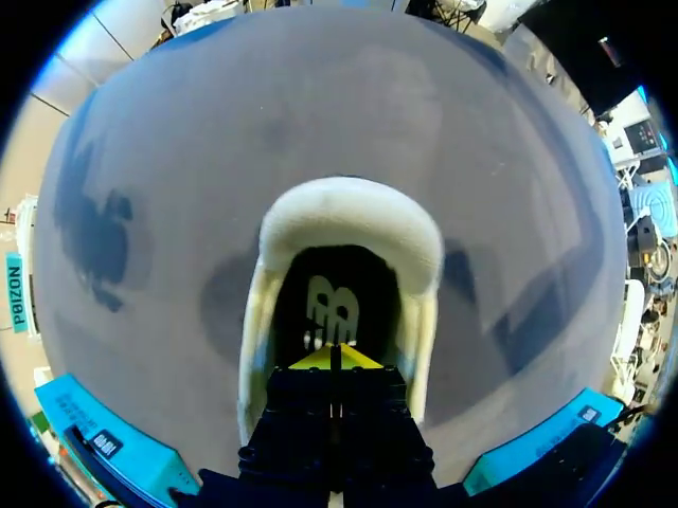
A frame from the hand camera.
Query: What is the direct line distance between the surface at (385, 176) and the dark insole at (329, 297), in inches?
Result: Roughly 4.1 inches in a straight line.
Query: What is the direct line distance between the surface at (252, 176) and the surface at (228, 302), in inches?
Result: Roughly 3.9 inches in a straight line.
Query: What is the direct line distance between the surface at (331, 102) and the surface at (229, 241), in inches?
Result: Roughly 5.8 inches in a straight line.
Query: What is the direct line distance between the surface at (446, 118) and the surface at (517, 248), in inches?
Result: Roughly 5.6 inches in a straight line.
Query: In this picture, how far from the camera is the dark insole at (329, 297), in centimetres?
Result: Close to 11.4 centimetres.
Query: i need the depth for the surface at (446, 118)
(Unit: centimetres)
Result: Roughly 16.5 centimetres.
